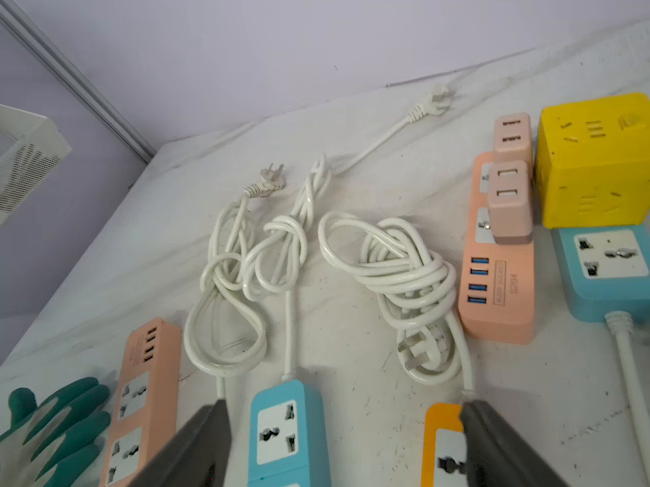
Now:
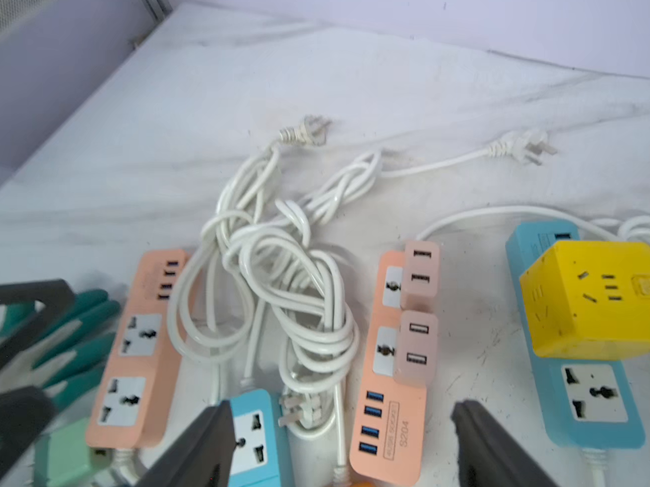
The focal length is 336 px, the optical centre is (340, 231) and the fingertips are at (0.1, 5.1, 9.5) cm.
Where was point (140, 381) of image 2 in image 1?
[137, 432]
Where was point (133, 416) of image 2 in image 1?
[135, 463]
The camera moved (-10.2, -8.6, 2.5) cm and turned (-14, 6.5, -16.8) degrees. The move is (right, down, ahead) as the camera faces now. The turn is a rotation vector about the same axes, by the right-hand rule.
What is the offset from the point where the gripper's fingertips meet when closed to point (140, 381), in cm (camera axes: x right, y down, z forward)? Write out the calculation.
In image 1: (137, 432)
Lens distortion: small
With the camera's turn undone = (137, 432) rotated by (14, -6.5, 16.8) degrees = (64, 277)
Parallax in y = 277 - 381 = -104 px
Pixels from centre = 277 - 231 = 46 px
Depth = (focal length × move down - pixels from centre × move ahead) / parallax = (336 × (-8.6) - 46 × 2.5) / (-104) = (-2889.6 - 115) / (-104) = -3004.6 / (-104) = 28.9 cm
Right of the camera ≈ -17.3 cm
Down from the camera ≈ 12.1 cm
Offset = (right, down, depth) - fingertips = (-17.3, 12.1, 28.9) - (0.1, 5.1, 9.5) = (-17.4, 7.0, 19.4) cm
If I closed now, would that point be between the fingertips? no
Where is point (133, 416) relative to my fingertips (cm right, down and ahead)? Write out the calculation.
In image 1: (135, 463)
Lens distortion: small
With the camera's turn undone = (135, 463) rotated by (14, -6.5, 16.8) degrees = (58, 303)
Parallax in y = 303 - 416 = -113 px
Pixels from centre = 303 - 231 = 72 px
Depth = (focal length × move down - pixels from centre × move ahead) / parallax = (336 × (-8.6) - 72 × 2.5) / (-113) = (-2889.6 - 180) / (-113) = -3069.6 / (-113) = 27.2 cm
Right of the camera ≈ -16.8 cm
Down from the camera ≈ 14.1 cm
Offset = (right, down, depth) - fingertips = (-16.8, 14.1, 27.2) - (0.1, 5.1, 9.5) = (-16.9, 9.0, 17.7) cm
If I closed now, would that point be between the fingertips? no
